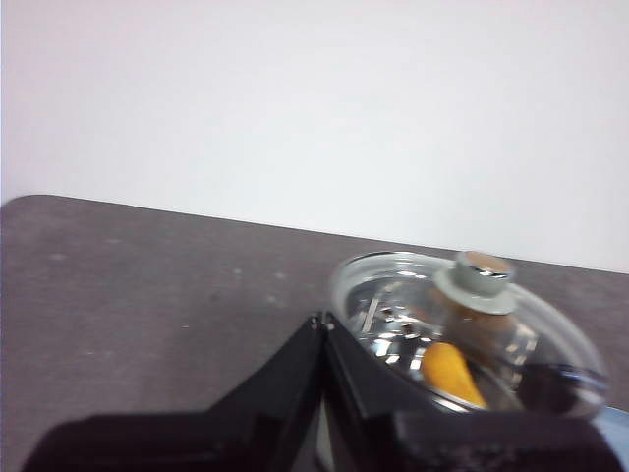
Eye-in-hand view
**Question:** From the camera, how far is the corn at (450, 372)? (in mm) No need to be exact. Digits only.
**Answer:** 403

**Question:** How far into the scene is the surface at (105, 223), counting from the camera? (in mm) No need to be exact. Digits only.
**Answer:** 717

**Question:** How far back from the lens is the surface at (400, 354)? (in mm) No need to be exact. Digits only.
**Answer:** 453

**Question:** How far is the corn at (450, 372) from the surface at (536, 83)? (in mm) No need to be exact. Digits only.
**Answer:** 608

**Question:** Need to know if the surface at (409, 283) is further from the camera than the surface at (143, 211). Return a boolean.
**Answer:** False

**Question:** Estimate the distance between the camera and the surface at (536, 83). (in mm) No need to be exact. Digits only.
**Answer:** 788

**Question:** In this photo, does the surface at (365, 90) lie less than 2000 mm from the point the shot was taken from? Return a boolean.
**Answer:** True

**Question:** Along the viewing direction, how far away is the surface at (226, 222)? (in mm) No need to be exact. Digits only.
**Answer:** 821

